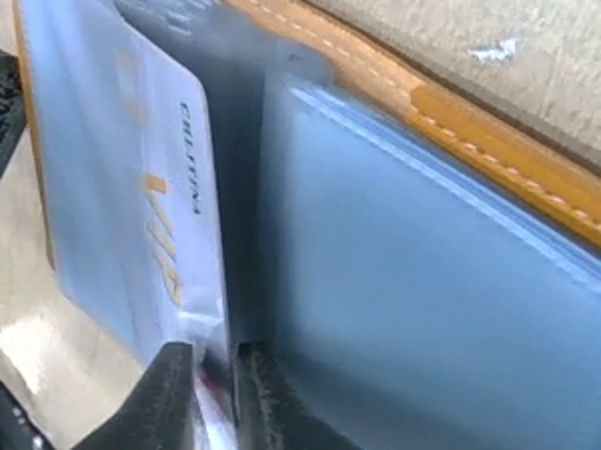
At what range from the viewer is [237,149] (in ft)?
0.42

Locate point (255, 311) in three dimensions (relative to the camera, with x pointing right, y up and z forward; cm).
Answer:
(-0.8, -1.4, 14.2)

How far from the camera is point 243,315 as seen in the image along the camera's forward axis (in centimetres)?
14.3

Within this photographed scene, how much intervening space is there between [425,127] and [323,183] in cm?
1.7

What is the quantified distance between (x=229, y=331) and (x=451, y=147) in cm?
5.6

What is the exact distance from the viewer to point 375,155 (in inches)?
4.23

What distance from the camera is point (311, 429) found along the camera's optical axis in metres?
0.10

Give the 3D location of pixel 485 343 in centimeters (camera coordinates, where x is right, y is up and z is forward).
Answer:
(2.2, -1.4, 10.6)

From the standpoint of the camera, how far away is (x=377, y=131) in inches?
4.21

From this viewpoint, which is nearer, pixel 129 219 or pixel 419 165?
pixel 419 165

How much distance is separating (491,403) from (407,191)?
29 millimetres

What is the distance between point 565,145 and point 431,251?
1.9 centimetres

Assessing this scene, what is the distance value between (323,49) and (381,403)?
0.05 metres

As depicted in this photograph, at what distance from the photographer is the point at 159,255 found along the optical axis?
15.4cm

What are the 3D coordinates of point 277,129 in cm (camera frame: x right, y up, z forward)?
(-0.3, 1.3, 12.0)

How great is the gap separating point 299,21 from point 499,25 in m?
0.03

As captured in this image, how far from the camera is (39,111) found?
179 mm

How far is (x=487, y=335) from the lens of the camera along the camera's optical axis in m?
0.10

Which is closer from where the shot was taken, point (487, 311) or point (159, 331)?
point (487, 311)

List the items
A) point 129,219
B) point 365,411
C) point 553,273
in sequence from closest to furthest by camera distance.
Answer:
1. point 553,273
2. point 365,411
3. point 129,219

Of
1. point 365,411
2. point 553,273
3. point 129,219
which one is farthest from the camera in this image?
point 129,219

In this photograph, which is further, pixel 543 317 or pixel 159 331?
pixel 159 331

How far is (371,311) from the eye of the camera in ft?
0.39
